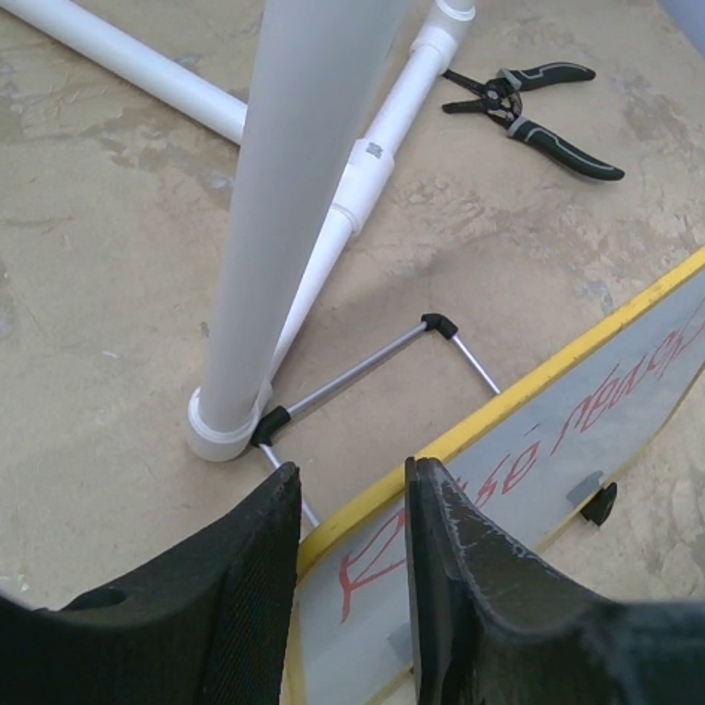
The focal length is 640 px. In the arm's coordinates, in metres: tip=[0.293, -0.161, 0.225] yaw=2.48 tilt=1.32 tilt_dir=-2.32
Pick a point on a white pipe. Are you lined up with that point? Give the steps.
White pipe: pixel (174, 78)
Going straight down, the gripper lands at: (245, 587)
Gap right in the picture ≈ -0.081 m
Gap up in the picture ≈ 0.297 m
Picture right, in the arm's axes = (cos(yaw), sin(yaw)) = (cos(2.48), sin(2.48)) = (-0.789, 0.614)
Picture up, in the arm's axes = (-sin(yaw), cos(yaw)) = (-0.614, -0.789)
Move = gap right * picture right + gap up * picture up = -0.081 * (-0.789, 0.614) + 0.297 * (-0.614, -0.789) = (-0.118, -0.284) m
New position = tip + move = (0.293, -0.161) + (-0.118, -0.284) = (0.175, -0.445) m
Length of the move = sqrt((-0.118)^2 + (-0.284)^2) = 0.308 m
Lined up (within 0.02 m)? 0.308 >= 0.02, so no
